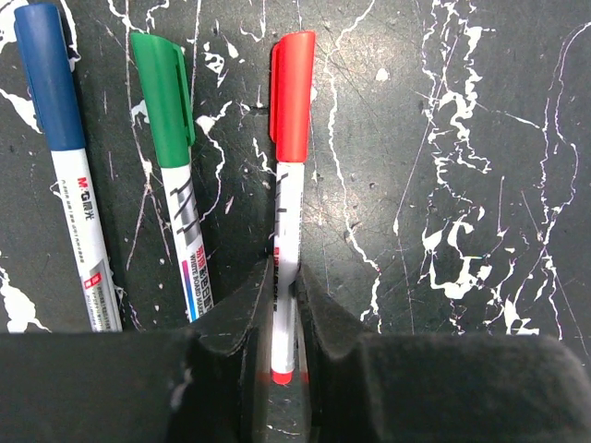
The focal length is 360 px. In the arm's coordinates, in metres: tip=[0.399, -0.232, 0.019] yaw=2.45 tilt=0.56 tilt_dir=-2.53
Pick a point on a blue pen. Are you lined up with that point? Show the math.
Blue pen: pixel (38, 23)
Where the gripper would land: (284, 269)
Error right in the picture: about -0.073 m
Error up in the picture: about 0.088 m
Picture right, in the arm's axes = (cos(yaw), sin(yaw)) = (cos(2.45), sin(2.45)) = (-0.770, 0.638)
Picture up, in the arm's axes = (-sin(yaw), cos(yaw)) = (-0.638, -0.770)
Move = error right * picture right + error up * picture up = -0.073 * (-0.770, 0.638) + 0.088 * (-0.638, -0.770) = (0.000, -0.114) m
Goal = tip + move = (0.399, -0.232) + (0.000, -0.114) = (0.399, -0.346) m
Length of the move = sqrt(0.000^2 + (-0.114)^2) = 0.114 m
Lined up (within 0.02 m)? 0.114 >= 0.02, so no
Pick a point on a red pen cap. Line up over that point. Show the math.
Red pen cap: pixel (292, 59)
Where the gripper would land: (284, 269)
Error right in the picture: about 0.002 m
Error up in the picture: about 0.078 m
Picture right, in the arm's axes = (cos(yaw), sin(yaw)) = (cos(2.45), sin(2.45)) = (-0.770, 0.638)
Picture up, in the arm's axes = (-sin(yaw), cos(yaw)) = (-0.638, -0.770)
Move = error right * picture right + error up * picture up = 0.002 * (-0.770, 0.638) + 0.078 * (-0.638, -0.770) = (-0.051, -0.059) m
Goal = tip + move = (0.399, -0.232) + (-0.051, -0.059) = (0.348, -0.291) m
Length of the move = sqrt((-0.051)^2 + (-0.059)^2) = 0.078 m
Lined up before moving (within 0.02 m)? 0.078 >= 0.02, so no
